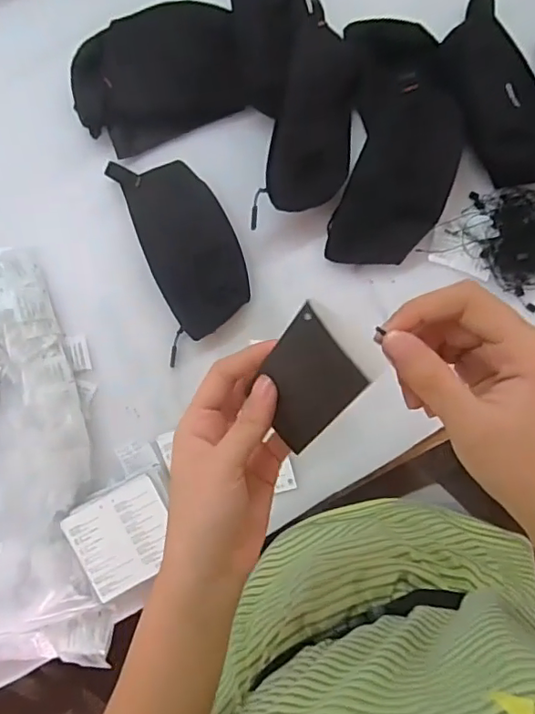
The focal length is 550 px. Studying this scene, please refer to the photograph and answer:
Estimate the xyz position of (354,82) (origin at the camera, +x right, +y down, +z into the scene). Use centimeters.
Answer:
(8.8, -28.8, 60.4)

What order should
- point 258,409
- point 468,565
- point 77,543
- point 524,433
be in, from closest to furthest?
point 524,433, point 258,409, point 468,565, point 77,543

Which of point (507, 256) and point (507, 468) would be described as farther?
point (507, 256)

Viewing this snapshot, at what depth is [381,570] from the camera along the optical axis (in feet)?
1.417

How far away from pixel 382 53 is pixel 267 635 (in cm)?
58.5

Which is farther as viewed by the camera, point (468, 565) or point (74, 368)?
point (74, 368)

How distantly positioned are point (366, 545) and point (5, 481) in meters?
0.342

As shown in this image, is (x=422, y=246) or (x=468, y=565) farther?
(x=422, y=246)

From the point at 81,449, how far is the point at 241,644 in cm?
25.9

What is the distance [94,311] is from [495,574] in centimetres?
46.6

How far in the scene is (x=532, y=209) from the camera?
0.596 m

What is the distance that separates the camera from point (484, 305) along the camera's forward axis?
0.254 meters

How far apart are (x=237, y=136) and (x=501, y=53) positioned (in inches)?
11.25

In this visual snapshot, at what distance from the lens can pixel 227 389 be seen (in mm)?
315

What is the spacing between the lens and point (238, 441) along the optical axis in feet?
0.953

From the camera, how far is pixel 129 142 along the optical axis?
24.25 inches

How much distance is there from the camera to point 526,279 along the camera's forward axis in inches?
24.31

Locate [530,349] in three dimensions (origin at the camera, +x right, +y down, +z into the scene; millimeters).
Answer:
(114, -3, 253)

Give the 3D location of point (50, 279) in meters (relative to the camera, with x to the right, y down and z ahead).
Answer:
(-0.245, -0.087, 0.601)

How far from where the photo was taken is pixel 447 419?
10.26 inches

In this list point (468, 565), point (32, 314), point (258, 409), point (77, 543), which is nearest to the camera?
point (258, 409)

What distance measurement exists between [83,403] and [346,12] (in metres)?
0.587

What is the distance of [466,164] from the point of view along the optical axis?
0.617 metres
